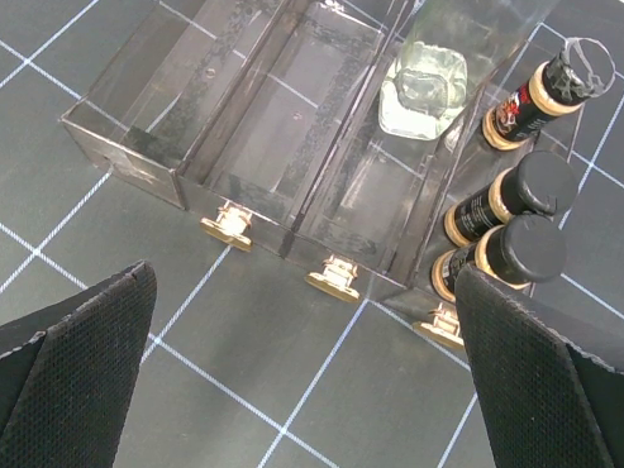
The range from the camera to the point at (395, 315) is 36.8 centimetres.
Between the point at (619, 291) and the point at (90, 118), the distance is 43.3 centimetres.
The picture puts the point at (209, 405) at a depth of 33.2 centimetres.
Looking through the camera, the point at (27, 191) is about 35.0 centimetres away.
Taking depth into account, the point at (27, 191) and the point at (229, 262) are 15.2 centimetres apart.
